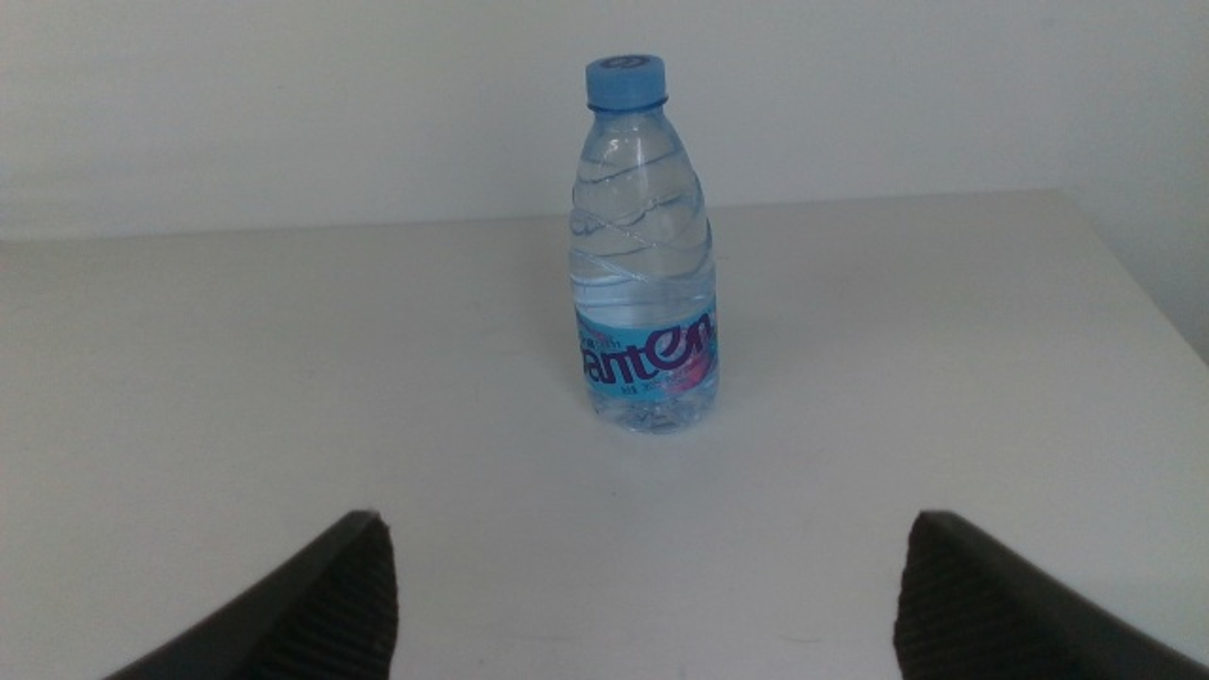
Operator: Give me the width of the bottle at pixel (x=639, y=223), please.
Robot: 6.0 cm
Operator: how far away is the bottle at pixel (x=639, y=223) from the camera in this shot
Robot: 34.8 cm
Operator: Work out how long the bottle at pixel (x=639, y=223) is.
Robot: 16.9 cm
